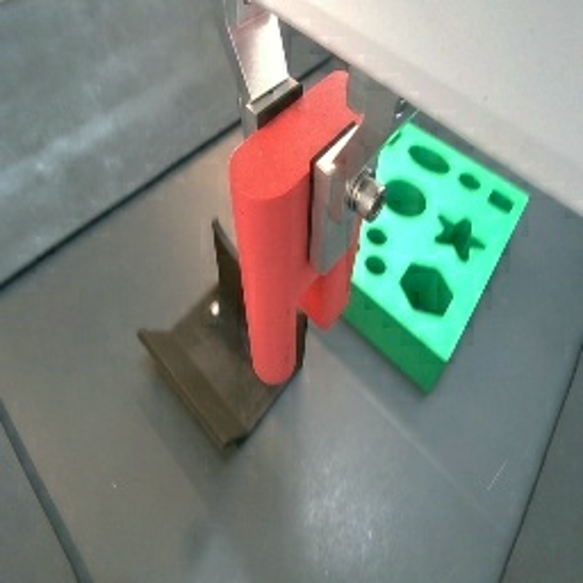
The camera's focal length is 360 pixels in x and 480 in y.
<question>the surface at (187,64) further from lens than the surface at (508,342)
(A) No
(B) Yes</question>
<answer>(B) Yes</answer>
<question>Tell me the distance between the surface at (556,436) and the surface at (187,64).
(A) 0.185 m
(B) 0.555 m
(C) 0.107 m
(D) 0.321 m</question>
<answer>(B) 0.555 m</answer>
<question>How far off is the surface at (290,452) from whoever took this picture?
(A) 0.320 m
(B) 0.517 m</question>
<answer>(A) 0.320 m</answer>
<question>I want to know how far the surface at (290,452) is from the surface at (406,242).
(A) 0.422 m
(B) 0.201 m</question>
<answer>(B) 0.201 m</answer>
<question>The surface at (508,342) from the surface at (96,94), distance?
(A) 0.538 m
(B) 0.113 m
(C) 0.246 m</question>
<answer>(A) 0.538 m</answer>
